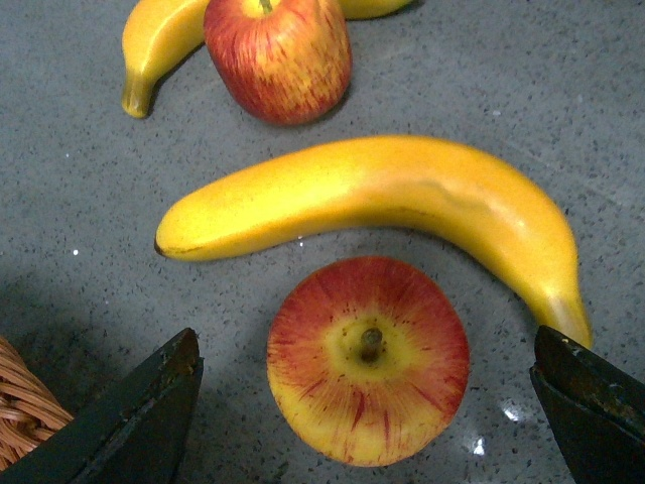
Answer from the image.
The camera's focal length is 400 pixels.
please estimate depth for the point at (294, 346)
11.8 centimetres
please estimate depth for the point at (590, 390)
8.1 centimetres
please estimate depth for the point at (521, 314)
17.1 centimetres
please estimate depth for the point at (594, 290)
16.8 centimetres
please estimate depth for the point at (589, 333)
14.8 centimetres
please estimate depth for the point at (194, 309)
20.3 centimetres
